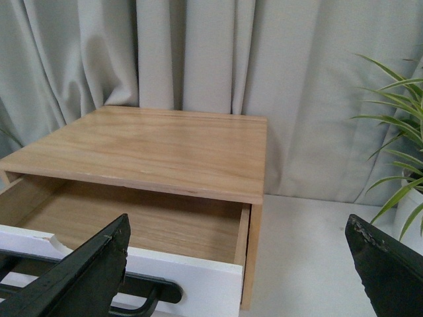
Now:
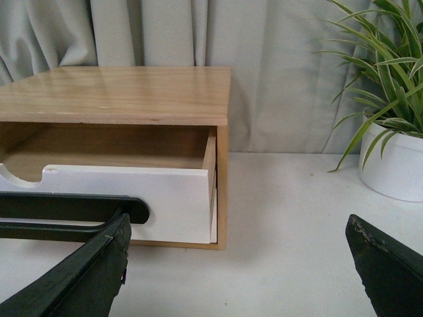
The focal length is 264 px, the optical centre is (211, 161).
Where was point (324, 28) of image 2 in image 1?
[366, 85]
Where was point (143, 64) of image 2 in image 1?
[181, 107]
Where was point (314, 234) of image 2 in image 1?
[342, 302]
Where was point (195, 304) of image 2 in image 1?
out of view
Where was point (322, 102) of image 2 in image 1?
[358, 155]
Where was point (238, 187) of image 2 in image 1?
[265, 236]
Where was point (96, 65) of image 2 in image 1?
[137, 106]
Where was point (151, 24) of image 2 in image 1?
[192, 73]
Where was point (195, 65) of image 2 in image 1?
[231, 113]
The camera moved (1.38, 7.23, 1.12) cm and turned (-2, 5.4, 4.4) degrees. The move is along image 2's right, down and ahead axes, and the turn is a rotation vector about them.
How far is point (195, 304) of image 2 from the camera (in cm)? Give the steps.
Same point in image 1: out of view, so can't triangulate
Depth ≈ 31.4 cm
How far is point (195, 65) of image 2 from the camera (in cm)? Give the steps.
Same point in image 1: (231, 113)
Lens distortion: small
Corrected for the turn = (231, 113) rotated by (2, -5.4, -4.4) degrees = (202, 103)
Parallax in y = 103 − 65 = 38 px
Pixels from centre = 103 − 161 = -58 px
Depth = (focal length × move down − pixels from centre × move ahead) / parallax = (264 × 7.23 − (-58) × 1.12) / 38 = (1908.72 − (-64.96)) / 38 = 1973.68 / 38 = 51.9 cm
